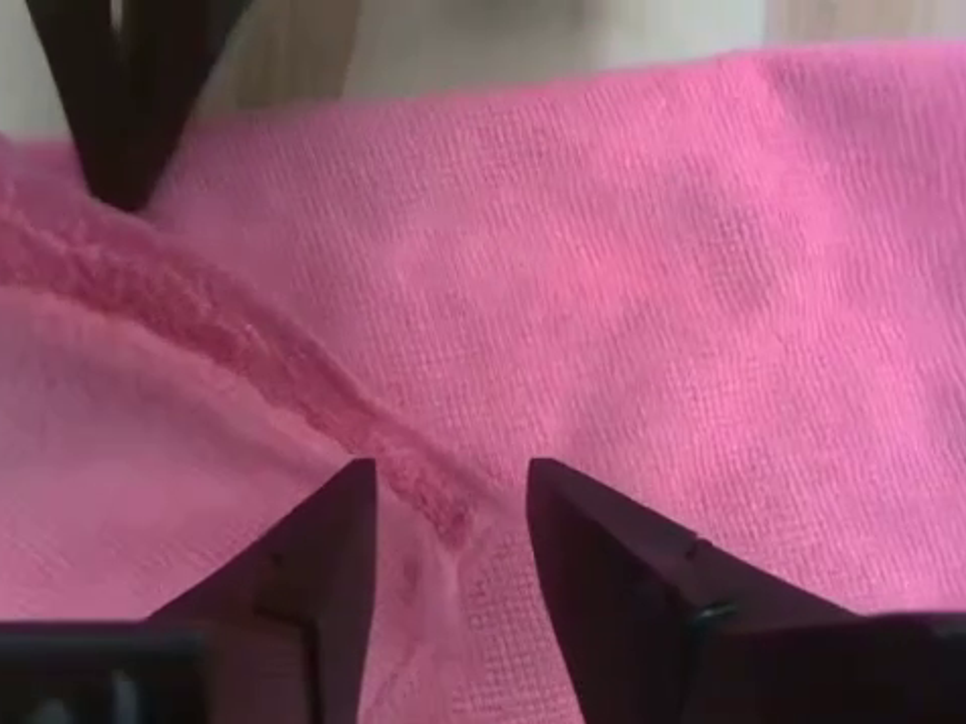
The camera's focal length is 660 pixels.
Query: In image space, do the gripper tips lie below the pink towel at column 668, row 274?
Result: yes
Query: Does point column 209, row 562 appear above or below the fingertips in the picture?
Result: below
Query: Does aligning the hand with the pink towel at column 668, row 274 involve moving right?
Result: yes
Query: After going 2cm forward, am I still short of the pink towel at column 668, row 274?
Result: yes
